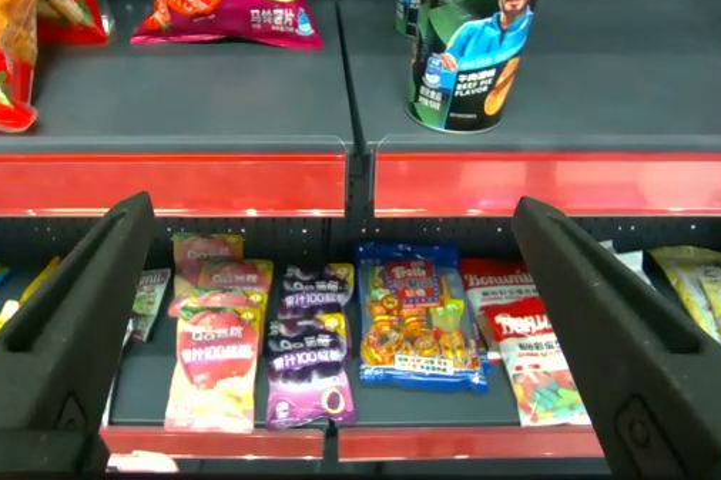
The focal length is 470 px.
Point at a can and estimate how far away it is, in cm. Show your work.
Pixel: (475, 24)
Edges: (417, 36), (519, 54)
Apparent size = √((519 − 417)² + (54 − 36)²) = 104 px
Real size ≈ 6.2 cm
Distance = focal length × real size ÷ apparent size = 470 × 6.2 ÷ 104 = 28.0 cm
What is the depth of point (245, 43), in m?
0.419
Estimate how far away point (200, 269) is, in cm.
72.5
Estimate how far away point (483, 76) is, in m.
0.281
